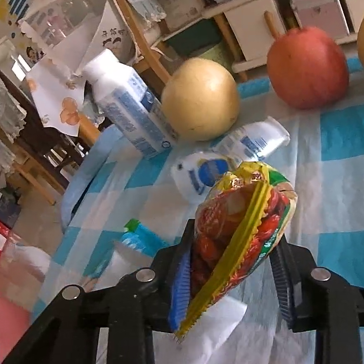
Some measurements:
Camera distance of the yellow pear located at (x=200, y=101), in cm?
about 21.8 cm

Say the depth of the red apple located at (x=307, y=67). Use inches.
about 6.4 in

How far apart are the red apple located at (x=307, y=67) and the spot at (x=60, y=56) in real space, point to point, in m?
about 1.191 m

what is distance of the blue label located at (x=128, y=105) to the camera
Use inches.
about 10.1 in

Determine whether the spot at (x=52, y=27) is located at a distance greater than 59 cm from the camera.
yep

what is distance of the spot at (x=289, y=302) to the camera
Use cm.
about 7.1 cm

